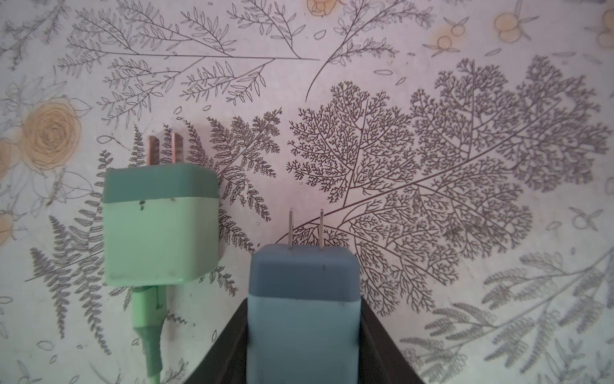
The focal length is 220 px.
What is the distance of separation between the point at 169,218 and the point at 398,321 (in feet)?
0.350

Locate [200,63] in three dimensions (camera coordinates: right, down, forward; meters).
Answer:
(-0.058, -0.065, 0.121)

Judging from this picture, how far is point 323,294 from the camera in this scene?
0.073m

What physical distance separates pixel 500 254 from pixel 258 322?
0.107m

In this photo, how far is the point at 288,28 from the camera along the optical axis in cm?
11.8

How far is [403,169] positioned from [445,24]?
74 mm

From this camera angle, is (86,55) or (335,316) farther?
(86,55)

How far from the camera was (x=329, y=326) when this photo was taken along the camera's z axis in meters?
0.072

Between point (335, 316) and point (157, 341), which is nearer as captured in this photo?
point (335, 316)

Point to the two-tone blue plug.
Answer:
[304, 299]

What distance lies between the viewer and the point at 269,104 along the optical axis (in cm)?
11.5

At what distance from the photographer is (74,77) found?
129mm

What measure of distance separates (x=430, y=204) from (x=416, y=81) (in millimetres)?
58

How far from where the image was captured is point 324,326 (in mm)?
72

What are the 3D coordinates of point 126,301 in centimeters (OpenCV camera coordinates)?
(-9.2, 5.5, 11.1)

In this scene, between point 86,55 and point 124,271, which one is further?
point 86,55

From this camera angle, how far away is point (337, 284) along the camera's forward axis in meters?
0.073

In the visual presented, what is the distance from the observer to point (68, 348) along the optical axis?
11.2cm
